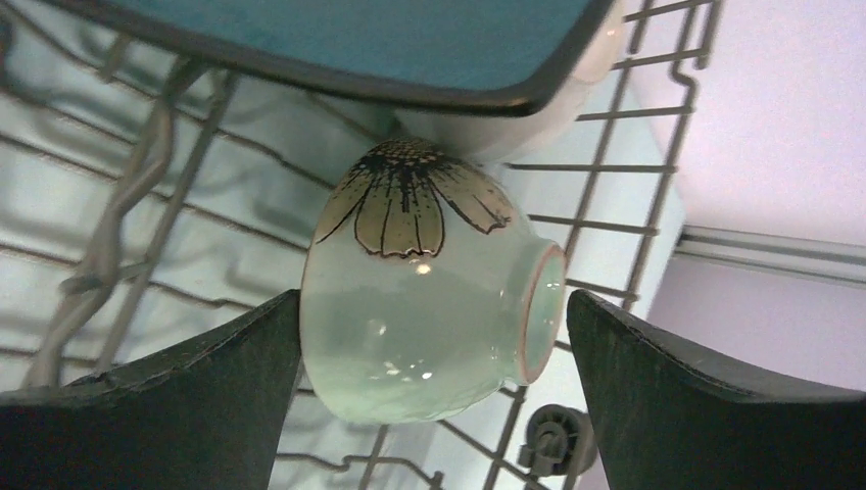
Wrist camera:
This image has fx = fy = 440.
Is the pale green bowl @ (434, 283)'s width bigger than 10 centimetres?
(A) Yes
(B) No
(B) No
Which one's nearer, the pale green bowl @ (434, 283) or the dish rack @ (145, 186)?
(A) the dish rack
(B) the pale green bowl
(B) the pale green bowl
